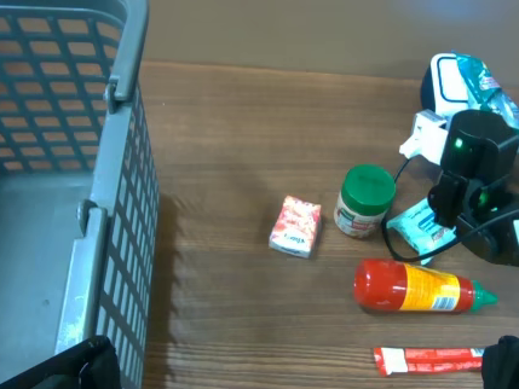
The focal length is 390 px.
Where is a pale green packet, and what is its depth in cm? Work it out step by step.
Pixel: (422, 233)
Edge pixels: (405, 211), (437, 247)
Apparent size = sqrt((437 - 405)^2 + (247 - 211)^2) = 48 px
True size: about 6.5 cm
Depth = focal length * true size / apparent size = 390 * 6.5 / 48 = 52.8 cm
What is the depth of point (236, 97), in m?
0.676
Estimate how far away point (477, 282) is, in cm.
52.9
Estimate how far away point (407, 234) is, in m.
0.536
